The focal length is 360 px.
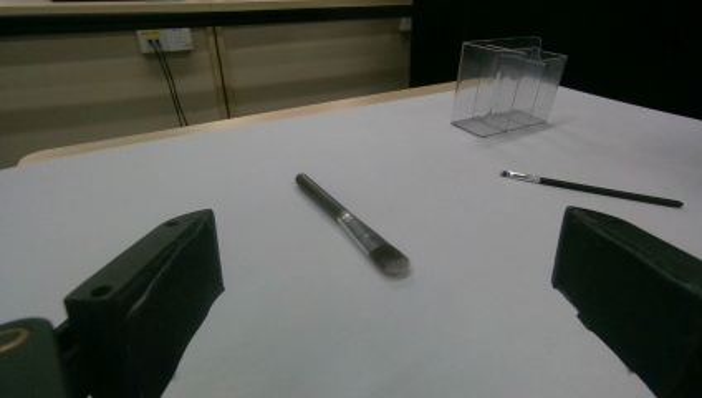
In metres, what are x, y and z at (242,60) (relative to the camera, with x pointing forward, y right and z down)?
(1.443, -0.433, -0.557)

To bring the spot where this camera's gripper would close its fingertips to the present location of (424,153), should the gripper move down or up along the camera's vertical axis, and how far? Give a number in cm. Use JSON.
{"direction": "up", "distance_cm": 5.6}

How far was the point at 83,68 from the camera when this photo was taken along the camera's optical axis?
45.83 inches

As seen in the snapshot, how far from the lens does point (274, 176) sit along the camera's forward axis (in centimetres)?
34.4

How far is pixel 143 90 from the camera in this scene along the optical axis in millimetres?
1286

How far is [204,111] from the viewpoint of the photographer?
1447 mm

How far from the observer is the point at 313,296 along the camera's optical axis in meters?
0.219

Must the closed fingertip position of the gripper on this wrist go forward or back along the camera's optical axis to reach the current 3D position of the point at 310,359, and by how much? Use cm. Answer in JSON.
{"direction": "forward", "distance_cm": 7.0}

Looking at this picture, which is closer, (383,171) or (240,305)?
(240,305)

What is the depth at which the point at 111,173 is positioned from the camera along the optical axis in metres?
0.344

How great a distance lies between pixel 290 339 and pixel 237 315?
0.036 metres

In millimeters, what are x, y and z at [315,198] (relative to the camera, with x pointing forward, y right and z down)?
(301, -29, 0)

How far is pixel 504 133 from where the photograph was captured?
444 millimetres

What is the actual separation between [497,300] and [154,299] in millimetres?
202

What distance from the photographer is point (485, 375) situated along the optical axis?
17.6 centimetres

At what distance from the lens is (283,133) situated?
0.433 meters

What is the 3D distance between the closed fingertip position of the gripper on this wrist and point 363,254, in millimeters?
142

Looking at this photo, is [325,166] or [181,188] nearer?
[181,188]

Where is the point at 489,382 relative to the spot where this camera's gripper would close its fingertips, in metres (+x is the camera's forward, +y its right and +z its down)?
(0.061, 0.057, 0.082)

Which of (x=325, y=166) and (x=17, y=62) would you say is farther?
(x=17, y=62)

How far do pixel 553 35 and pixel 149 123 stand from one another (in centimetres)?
140.1

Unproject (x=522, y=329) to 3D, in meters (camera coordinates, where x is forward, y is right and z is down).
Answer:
(0.200, 0.097, 0.073)

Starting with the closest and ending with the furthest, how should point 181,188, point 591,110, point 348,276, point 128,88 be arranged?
point 348,276
point 181,188
point 591,110
point 128,88

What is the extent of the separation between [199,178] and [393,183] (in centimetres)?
18.3

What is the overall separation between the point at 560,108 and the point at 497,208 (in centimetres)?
32.6

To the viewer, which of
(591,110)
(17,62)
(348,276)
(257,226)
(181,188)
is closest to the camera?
(348,276)

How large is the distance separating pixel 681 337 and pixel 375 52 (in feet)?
6.096
